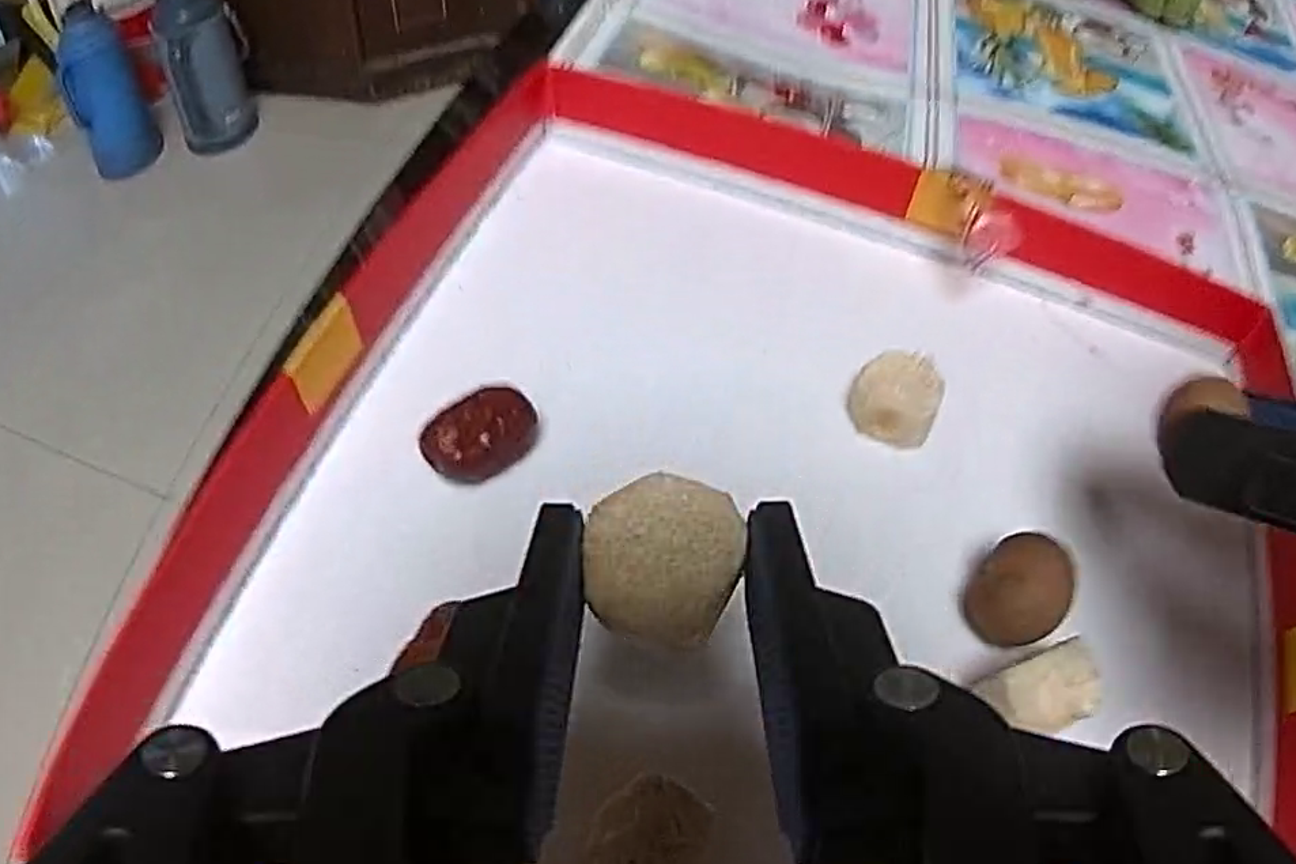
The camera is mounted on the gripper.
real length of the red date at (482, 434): 2.7 cm
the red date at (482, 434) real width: 1.9 cm
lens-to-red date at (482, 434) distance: 18.1 cm
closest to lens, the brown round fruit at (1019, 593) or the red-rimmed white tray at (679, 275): The brown round fruit
